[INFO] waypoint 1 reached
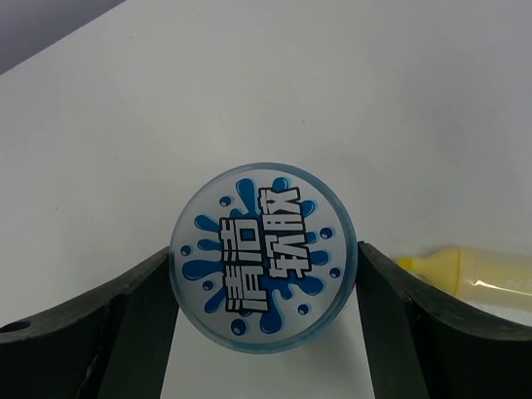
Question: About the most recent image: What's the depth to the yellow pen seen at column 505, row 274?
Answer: Around 161 mm

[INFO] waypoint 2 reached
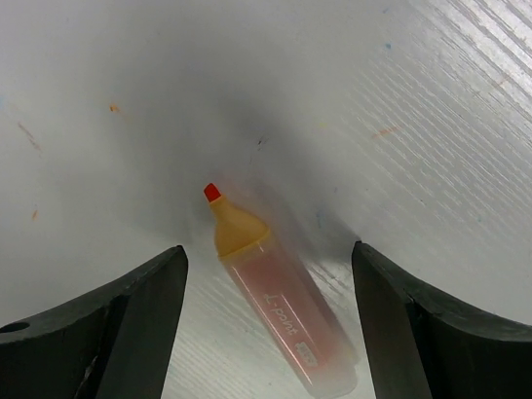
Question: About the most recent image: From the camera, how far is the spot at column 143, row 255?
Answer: Around 166 mm

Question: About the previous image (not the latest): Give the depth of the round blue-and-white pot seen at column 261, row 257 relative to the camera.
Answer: Around 123 mm

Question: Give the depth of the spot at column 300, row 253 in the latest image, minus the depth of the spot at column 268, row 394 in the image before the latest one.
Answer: -23 mm

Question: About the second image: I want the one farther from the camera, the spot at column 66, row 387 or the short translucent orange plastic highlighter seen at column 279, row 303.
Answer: The short translucent orange plastic highlighter seen at column 279, row 303

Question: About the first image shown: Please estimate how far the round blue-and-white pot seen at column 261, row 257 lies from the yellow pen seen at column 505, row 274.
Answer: Around 112 mm

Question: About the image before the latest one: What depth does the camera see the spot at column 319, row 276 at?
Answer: Around 119 mm

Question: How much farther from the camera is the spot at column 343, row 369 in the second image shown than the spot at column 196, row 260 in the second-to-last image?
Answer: 44 mm

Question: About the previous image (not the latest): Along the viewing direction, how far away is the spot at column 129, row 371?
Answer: Around 95 mm

